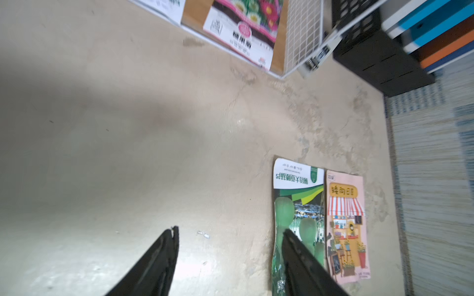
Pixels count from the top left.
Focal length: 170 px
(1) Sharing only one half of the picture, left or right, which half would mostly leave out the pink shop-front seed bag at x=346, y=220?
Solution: Left.
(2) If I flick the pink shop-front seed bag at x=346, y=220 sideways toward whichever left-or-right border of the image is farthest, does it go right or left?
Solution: Left.
